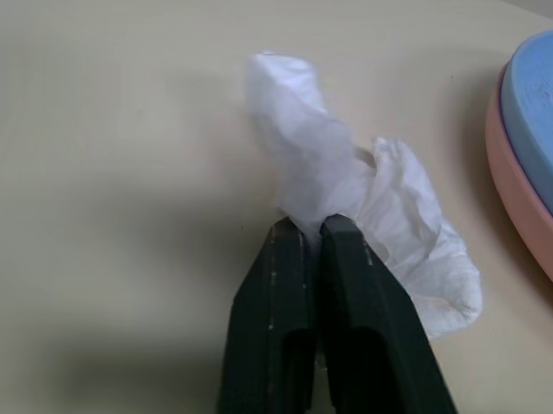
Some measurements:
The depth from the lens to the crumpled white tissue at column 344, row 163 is 86 mm.
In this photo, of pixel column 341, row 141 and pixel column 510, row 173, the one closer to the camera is pixel column 341, row 141.
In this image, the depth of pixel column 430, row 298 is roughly 91 mm.
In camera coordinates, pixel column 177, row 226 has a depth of 106 mm.
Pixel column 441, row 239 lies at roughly 96 mm from the camera.
